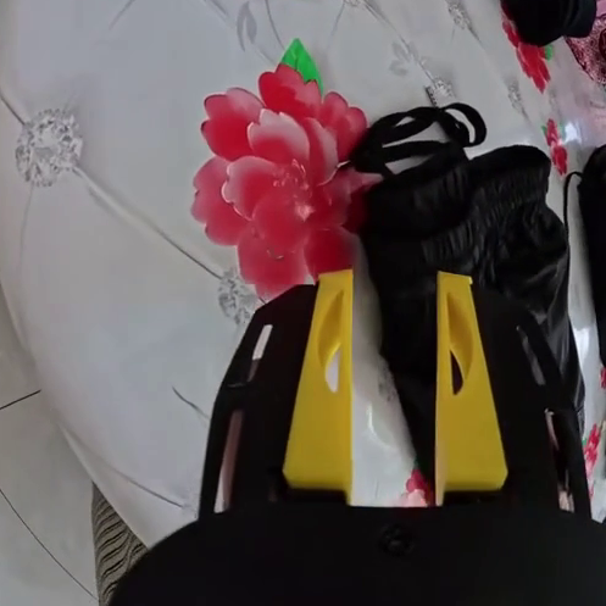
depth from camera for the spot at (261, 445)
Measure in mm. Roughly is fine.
Along the camera's viewing axis, the spot at (261, 445) is 73 mm out.
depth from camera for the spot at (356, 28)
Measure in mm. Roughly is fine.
Along the camera's viewing axis, the spot at (356, 28) is 183 mm out.
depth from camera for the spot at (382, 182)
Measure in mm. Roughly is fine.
Along the camera's viewing axis, the spot at (382, 182) is 192 mm out.
